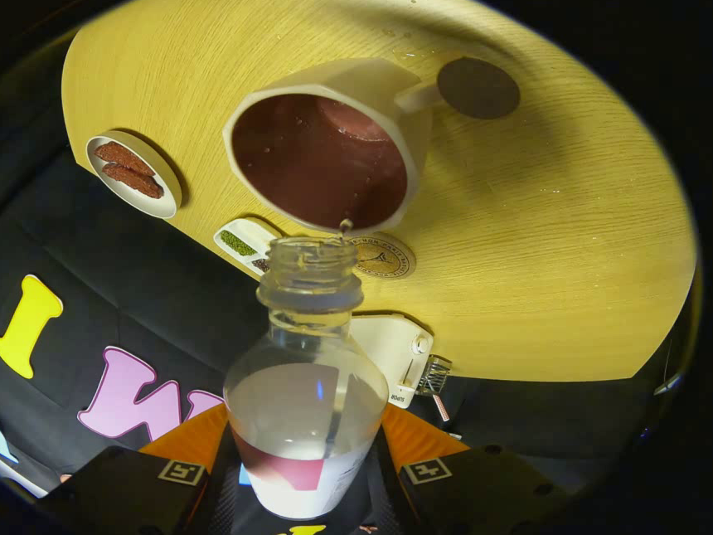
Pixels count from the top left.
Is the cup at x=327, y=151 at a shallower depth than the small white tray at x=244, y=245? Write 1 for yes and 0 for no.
1

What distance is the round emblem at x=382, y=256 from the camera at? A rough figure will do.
337 millimeters

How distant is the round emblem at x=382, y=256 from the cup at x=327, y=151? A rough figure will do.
193 millimeters

